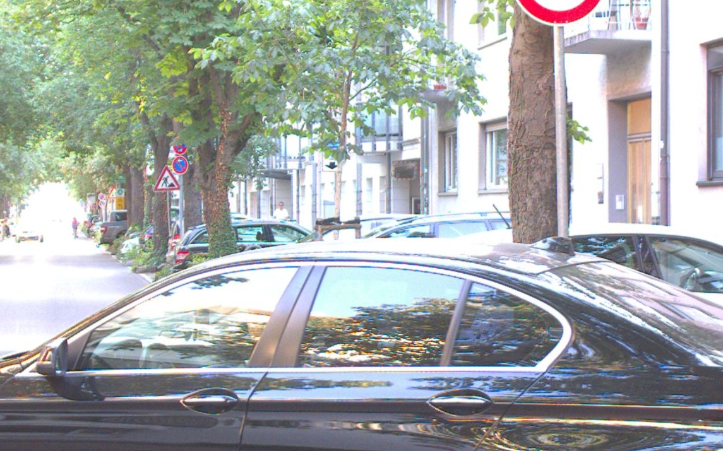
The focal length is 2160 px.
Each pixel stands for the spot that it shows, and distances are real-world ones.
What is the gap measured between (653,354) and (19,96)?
71.3 meters

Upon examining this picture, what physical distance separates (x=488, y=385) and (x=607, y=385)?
1.42ft

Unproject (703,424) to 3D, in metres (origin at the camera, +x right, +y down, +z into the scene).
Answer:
(1.15, 0.67, 7.31)

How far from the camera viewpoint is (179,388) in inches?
318

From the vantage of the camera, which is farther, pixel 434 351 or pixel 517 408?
pixel 434 351

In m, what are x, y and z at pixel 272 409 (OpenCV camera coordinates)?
(-0.32, 0.67, 7.87)

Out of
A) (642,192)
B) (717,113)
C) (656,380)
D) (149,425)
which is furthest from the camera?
(642,192)

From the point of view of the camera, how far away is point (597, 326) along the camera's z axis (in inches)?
299

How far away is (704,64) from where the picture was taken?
30.7 meters

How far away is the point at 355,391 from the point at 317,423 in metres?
0.20

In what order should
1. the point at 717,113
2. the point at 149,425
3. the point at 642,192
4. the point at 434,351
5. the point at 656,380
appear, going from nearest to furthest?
the point at 656,380
the point at 149,425
the point at 434,351
the point at 717,113
the point at 642,192

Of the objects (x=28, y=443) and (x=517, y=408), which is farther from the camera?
(x=28, y=443)

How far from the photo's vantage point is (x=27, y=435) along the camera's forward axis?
832cm

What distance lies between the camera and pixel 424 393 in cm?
771

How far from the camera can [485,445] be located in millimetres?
7554

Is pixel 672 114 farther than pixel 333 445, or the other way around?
pixel 672 114

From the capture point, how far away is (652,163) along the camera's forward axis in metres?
35.3

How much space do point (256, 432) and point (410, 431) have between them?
2.03 ft

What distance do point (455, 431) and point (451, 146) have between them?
4463 cm

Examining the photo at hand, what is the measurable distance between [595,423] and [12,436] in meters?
2.36

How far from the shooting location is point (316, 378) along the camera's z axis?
794cm

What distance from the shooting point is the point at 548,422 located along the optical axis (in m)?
7.42

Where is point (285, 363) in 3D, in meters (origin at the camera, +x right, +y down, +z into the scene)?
(-0.28, 0.51, 7.98)
